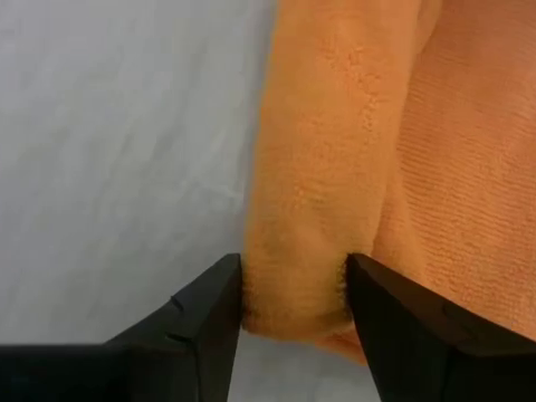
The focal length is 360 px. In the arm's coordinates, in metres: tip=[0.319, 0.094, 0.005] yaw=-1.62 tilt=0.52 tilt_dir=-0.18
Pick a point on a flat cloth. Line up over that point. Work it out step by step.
Flat cloth: pixel (507, 168)
Spot straight below the gripper: (297, 263)
Offset right in the picture ~ 0.078 m
Offset up in the picture ~ 0.034 m
Picture right, in the arm's axes = (cos(yaw), sin(yaw)) = (cos(-1.62), sin(-1.62)) = (-0.049, -0.999)
Picture up, in the arm's axes = (-sin(yaw), cos(yaw)) = (0.999, -0.049)
Move = offset right * picture right + offset up * picture up = 0.078 * (-0.049, -0.999) + 0.034 * (0.999, -0.049) = (0.030, -0.080) m
Target = tip + move = (0.319, 0.094) + (0.030, -0.080) = (0.349, 0.014) m
Length of the move = sqrt(0.030**2 + (-0.080)**2) = 0.085 m
Lined up to begin with (within 0.02 m)? 0.085 >= 0.02, so no
